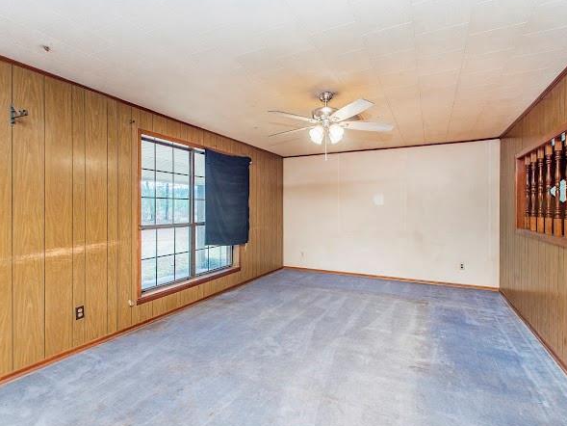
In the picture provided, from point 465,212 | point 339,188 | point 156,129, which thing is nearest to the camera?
point 156,129

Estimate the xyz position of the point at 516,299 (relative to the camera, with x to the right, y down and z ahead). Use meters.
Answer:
(3.02, 1.12, 3.94)

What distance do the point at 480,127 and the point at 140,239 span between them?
15.6 feet

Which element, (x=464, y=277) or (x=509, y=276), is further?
(x=464, y=277)

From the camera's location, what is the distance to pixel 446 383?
2.32m

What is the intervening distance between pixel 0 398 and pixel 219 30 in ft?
9.73

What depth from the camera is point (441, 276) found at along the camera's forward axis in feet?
17.4

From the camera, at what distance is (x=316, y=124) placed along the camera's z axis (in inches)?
120

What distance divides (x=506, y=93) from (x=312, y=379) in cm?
326

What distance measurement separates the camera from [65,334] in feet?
9.11

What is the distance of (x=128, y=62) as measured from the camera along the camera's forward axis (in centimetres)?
245

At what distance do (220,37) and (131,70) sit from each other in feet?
3.29

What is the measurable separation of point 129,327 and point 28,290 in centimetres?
112

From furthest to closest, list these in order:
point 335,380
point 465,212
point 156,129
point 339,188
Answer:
1. point 339,188
2. point 465,212
3. point 156,129
4. point 335,380

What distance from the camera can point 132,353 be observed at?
9.20 feet

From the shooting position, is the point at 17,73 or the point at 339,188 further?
the point at 339,188

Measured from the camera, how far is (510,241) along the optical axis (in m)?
4.24

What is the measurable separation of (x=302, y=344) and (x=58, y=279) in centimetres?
233

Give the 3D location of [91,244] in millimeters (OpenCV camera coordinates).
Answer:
(-1895, 311, 3014)

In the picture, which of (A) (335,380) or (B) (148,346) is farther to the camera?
(B) (148,346)

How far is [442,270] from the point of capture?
5.29m

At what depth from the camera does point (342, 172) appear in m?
6.15

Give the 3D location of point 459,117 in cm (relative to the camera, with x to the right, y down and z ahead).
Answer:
(221, -120, 384)
